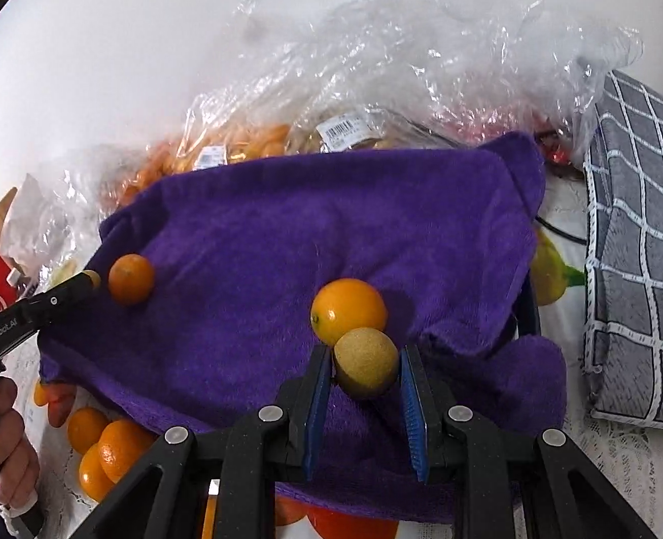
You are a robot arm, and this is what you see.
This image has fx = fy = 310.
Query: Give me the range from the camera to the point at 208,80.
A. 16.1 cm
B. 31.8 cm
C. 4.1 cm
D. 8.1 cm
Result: B. 31.8 cm
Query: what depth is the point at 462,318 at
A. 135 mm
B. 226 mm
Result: A. 135 mm
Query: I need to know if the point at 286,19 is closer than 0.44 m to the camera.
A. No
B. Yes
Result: B. Yes
